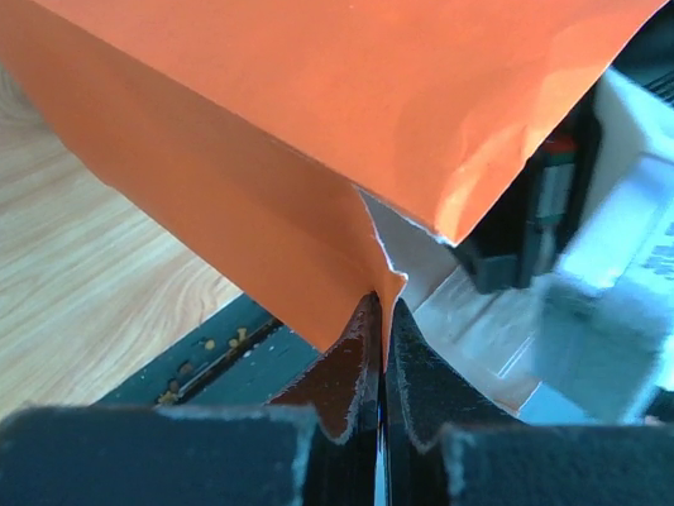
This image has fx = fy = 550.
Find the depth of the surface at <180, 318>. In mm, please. about 359mm
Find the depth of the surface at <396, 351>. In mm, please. about 100mm
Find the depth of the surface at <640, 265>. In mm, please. about 94mm
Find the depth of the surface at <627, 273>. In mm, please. about 94mm
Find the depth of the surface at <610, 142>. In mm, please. about 118mm
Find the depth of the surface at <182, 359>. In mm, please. about 378mm
